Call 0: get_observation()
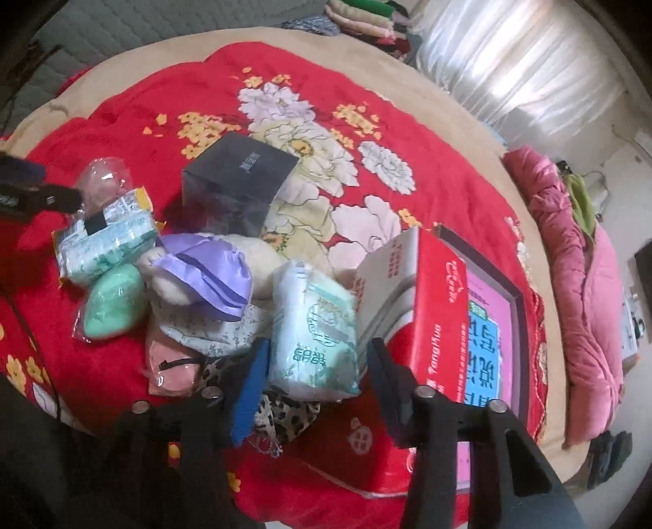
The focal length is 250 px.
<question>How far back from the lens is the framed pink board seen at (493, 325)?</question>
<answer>roughly 30.0cm</answer>
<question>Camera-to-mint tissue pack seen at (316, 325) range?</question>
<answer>roughly 12.6cm</answer>
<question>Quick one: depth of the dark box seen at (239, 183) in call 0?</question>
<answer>roughly 16.3cm</answer>
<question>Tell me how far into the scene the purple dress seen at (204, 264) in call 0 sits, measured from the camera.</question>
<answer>roughly 10.6cm</answer>
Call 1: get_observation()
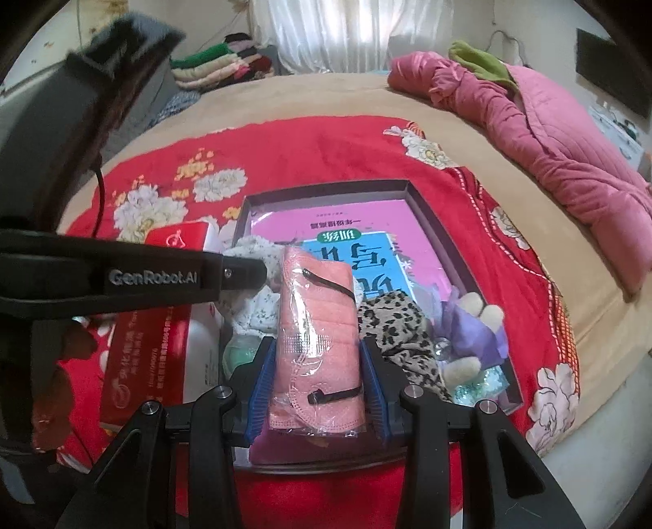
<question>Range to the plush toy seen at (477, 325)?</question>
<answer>roughly 13.7cm</answer>
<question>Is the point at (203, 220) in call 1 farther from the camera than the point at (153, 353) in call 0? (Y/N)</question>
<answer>Y</answer>
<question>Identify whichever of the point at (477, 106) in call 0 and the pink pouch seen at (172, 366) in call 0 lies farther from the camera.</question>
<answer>the point at (477, 106) in call 0</answer>
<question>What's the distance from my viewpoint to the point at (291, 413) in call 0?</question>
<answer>roughly 11.4cm</answer>
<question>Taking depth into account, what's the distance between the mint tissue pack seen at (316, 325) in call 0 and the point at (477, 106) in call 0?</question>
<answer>roughly 290.4cm</answer>
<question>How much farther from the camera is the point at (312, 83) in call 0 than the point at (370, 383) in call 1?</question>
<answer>30.8cm</answer>
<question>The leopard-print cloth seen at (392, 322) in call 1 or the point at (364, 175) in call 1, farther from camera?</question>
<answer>the point at (364, 175) in call 1</answer>
